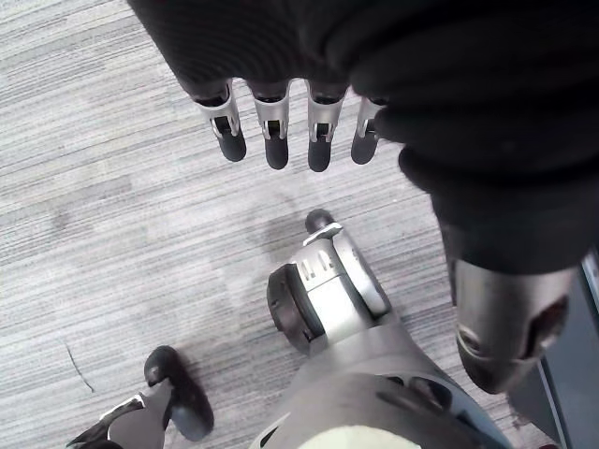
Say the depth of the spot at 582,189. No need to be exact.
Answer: 5 cm
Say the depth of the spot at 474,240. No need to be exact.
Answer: 7 cm
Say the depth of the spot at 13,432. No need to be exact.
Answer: 52 cm
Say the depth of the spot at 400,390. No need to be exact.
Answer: 8 cm
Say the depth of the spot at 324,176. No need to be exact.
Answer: 55 cm
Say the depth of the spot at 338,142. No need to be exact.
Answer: 55 cm
